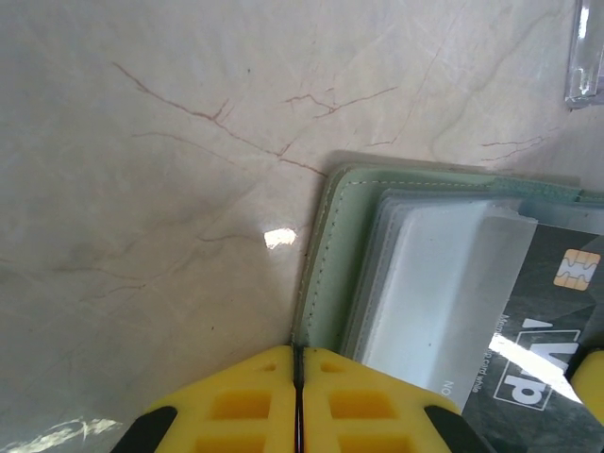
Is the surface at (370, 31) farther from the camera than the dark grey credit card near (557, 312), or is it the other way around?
the dark grey credit card near (557, 312)
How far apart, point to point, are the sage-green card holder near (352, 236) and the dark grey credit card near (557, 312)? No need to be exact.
7 centimeters
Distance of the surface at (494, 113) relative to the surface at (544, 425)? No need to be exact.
10 centimeters
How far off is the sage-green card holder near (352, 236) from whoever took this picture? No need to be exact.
9 centimeters
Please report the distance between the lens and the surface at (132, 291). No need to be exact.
7 centimeters
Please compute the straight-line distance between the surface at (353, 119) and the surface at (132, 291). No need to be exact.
5 centimeters
